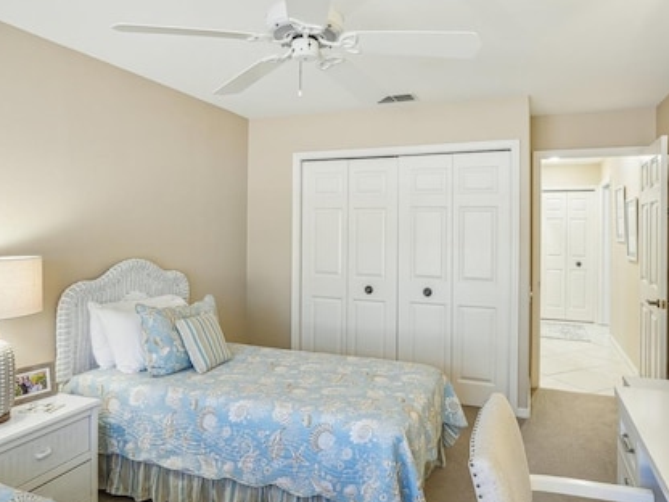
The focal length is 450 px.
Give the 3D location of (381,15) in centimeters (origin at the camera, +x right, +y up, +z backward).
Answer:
(23, 112, -207)

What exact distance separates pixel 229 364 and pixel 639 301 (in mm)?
3638

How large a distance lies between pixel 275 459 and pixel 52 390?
1.24 metres

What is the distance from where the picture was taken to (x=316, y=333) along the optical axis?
4207 mm

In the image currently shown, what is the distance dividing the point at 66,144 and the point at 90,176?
0.76 feet

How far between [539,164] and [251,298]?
2946 millimetres

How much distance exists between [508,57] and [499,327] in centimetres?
204

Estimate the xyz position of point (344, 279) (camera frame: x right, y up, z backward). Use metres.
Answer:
(0.11, -0.25, -4.10)

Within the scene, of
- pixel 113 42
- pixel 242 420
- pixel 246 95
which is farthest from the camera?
pixel 246 95

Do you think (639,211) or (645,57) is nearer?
(645,57)

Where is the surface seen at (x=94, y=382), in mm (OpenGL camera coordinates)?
(-1290, -701, -2592)

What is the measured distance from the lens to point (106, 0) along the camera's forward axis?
6.88ft

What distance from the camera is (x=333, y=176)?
411 cm

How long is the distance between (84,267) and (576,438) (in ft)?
11.3

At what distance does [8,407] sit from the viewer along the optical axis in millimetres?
2136

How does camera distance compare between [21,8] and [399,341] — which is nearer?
[21,8]

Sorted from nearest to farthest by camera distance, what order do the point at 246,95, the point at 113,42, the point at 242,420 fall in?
1. the point at 242,420
2. the point at 113,42
3. the point at 246,95

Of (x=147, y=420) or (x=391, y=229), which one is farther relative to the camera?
(x=391, y=229)

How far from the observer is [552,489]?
4.62ft

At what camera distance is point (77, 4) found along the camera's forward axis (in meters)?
2.16

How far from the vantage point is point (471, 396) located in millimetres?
3663

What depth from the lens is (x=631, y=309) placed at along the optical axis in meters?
4.71

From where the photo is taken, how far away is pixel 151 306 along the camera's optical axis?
290 cm
